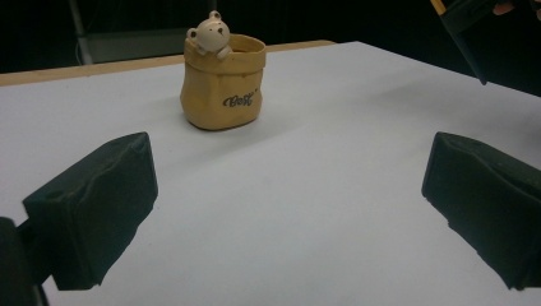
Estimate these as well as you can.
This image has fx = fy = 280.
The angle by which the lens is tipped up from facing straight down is 55°.
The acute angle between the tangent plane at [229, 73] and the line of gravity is 1°.
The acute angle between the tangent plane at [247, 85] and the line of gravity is 1°.
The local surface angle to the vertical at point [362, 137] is 90°.
